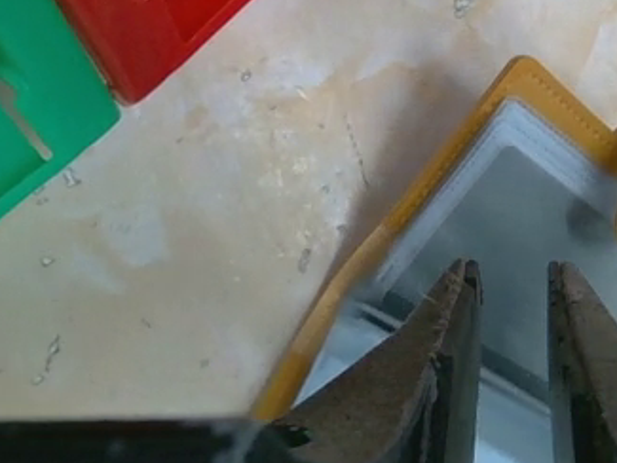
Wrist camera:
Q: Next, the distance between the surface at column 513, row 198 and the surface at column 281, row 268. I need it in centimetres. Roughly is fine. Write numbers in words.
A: six centimetres
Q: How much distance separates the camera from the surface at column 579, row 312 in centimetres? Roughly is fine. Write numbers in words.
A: eleven centimetres
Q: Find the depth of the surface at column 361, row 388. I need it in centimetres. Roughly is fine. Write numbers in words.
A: nine centimetres
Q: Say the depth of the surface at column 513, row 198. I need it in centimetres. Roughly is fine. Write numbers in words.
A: twenty-one centimetres
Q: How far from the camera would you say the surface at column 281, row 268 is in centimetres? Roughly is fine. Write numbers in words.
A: twenty-two centimetres
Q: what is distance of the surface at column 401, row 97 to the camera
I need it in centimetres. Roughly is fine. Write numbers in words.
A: twenty-three centimetres
